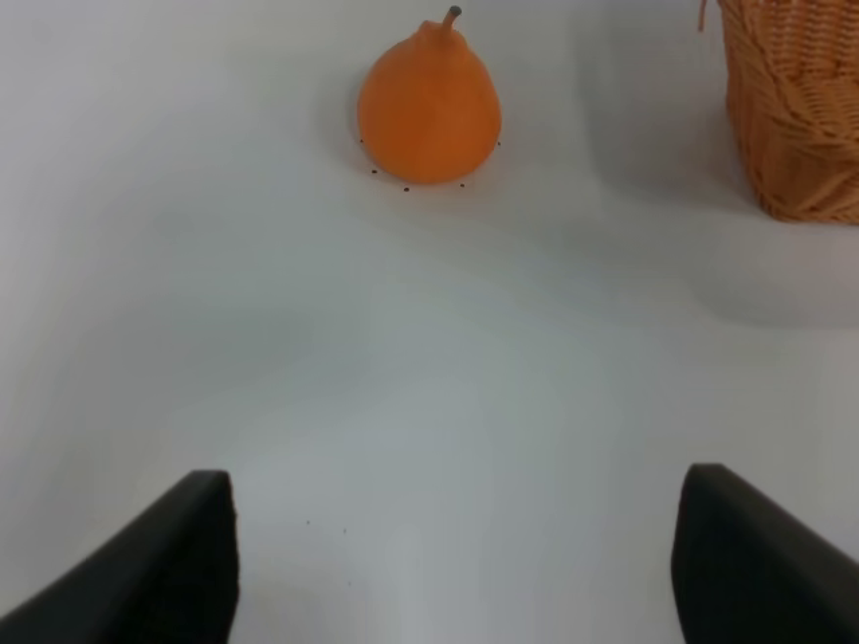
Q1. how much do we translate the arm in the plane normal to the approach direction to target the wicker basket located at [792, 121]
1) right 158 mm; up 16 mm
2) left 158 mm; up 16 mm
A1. 1

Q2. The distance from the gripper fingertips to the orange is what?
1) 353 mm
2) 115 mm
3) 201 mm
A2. 1

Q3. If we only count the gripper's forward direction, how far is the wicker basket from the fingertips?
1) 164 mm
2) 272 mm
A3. 2

